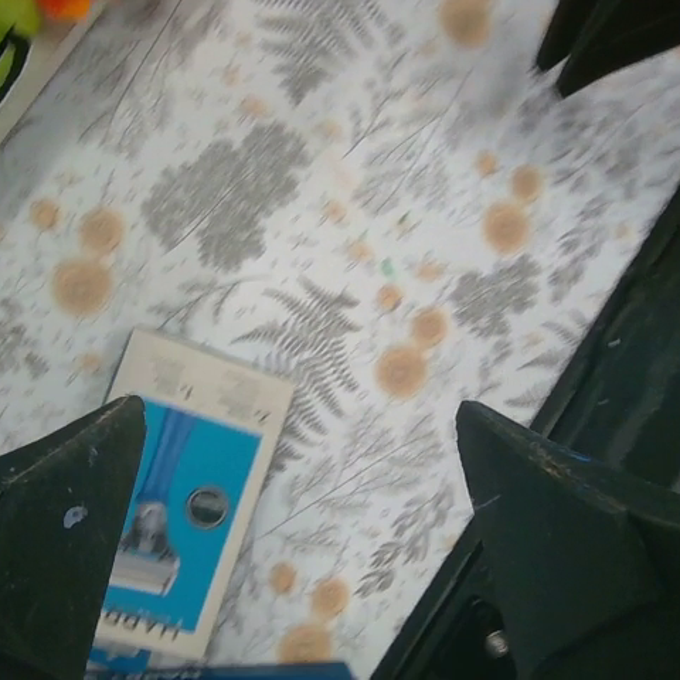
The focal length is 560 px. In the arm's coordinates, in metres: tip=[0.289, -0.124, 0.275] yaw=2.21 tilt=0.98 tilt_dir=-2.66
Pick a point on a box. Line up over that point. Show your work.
Box: pixel (217, 411)
Spot straight below the gripper: (225, 400)
Error right in the picture ≈ -0.005 m
Error up in the picture ≈ -0.006 m
Picture right, in the arm's axes = (cos(yaw), sin(yaw)) = (cos(2.21), sin(2.21)) = (-0.597, 0.803)
Picture up, in the arm's axes = (-sin(yaw), cos(yaw)) = (-0.803, -0.597)
Move = error right * picture right + error up * picture up = -0.005 * (-0.597, 0.803) + (-0.006) * (-0.803, -0.597) = (0.008, 0.000) m
New position = tip + move = (0.289, -0.124) + (0.008, 0.000) = (0.297, -0.124) m
Distance to move = sqrt(0.008^2 + 0.000^2) = 0.008 m
Lined up before moving (within 0.02 m)? 0.008 < 0.02, so yes
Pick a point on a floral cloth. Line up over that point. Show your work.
Floral cloth: pixel (346, 194)
Spot straight below the gripper: (225, 400)
Error right in the picture ≈ 0.089 m
Error up in the picture ≈ 0.155 m
Picture right, in the arm's axes = (cos(yaw), sin(yaw)) = (cos(2.21), sin(2.21)) = (-0.597, 0.803)
Picture up, in the arm's axes = (-sin(yaw), cos(yaw)) = (-0.803, -0.597)
Move = error right * picture right + error up * picture up = 0.089 * (-0.597, 0.803) + 0.155 * (-0.803, -0.597) = (-0.178, -0.021) m
New position = tip + move = (0.289, -0.124) + (-0.178, -0.021) = (0.111, -0.145) m
Distance to move = sqrt((-0.178)^2 + (-0.021)^2) = 0.179 m
Lined up before moving (within 0.02 m)? 0.179 >= 0.02, so no
